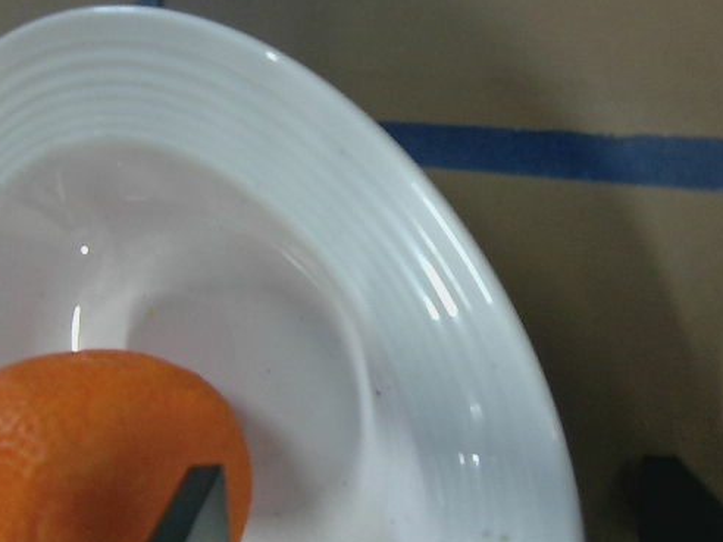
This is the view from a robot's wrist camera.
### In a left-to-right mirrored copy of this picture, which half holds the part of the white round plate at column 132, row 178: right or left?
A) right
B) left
A) right

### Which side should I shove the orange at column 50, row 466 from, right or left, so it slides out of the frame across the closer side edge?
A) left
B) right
B) right

